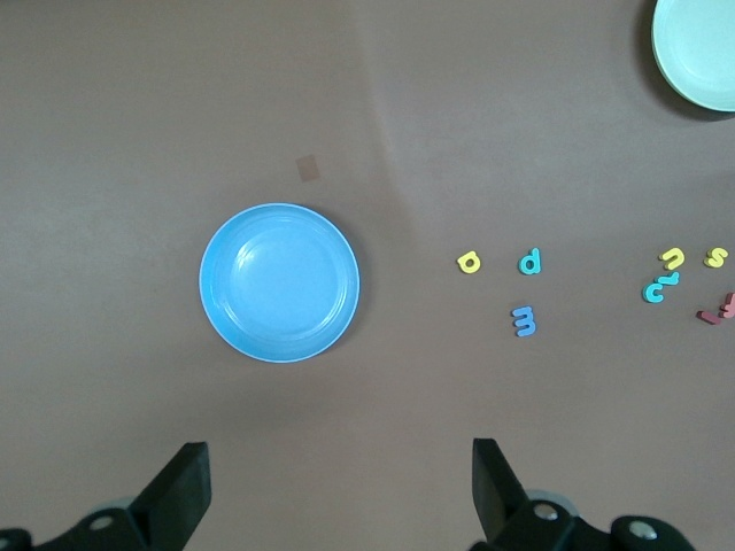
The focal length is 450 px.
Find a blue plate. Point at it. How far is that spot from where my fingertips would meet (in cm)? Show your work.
Where the fingertips would meet: pixel (343, 448), depth ≈ 16.4 cm
Blue plate: pixel (279, 276), depth ≈ 56.6 cm
Ahead = object depth − fingertip depth = 56.6 − 16.4 = 40.2 cm
Right of the fingertips ≈ -10.6 cm
Down from the fingertips ≈ -6.8 cm
Distance = √(ahead² + right² + down²) = √(40.2² + (-10.6)² + (-6.8)²) = 42.1 cm
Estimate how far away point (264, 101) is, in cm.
54.9
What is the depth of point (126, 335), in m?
0.58
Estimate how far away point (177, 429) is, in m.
0.59
